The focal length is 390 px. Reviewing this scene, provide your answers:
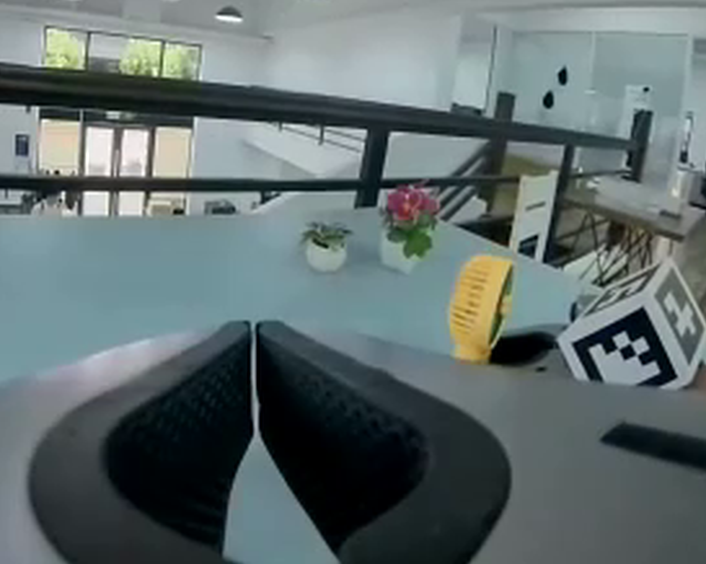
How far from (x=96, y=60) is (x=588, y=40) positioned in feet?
23.64

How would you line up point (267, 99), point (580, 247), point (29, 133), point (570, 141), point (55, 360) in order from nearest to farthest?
1. point (55, 360)
2. point (267, 99)
3. point (570, 141)
4. point (580, 247)
5. point (29, 133)

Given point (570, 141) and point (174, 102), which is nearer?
point (174, 102)

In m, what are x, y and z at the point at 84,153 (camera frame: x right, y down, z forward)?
(-4.692, -1.987, 5.565)

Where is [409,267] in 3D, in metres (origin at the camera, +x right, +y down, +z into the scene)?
(0.095, -0.022, 0.690)

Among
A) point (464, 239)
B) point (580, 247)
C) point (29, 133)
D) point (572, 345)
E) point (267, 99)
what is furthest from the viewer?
point (29, 133)

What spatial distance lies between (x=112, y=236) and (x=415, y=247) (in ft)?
1.59

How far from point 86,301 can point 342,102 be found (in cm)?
77.9

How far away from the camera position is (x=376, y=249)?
76.1cm

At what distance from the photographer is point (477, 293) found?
13.54 inches

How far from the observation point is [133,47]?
463.6 cm

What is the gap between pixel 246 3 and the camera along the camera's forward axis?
5.24 metres

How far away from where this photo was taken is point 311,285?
1.937 feet

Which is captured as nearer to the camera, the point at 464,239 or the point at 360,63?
the point at 464,239

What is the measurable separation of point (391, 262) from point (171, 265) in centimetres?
35.7

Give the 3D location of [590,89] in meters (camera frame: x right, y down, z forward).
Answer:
(3.213, -2.180, 4.523)

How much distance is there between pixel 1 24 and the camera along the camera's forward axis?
11.235 feet

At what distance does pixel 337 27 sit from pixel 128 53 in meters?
3.44

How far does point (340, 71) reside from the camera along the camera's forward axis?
209.38 inches

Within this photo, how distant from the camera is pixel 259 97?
0.78 m

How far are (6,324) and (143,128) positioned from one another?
6995 mm

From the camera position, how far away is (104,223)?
591 mm

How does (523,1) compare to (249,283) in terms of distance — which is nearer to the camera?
(249,283)
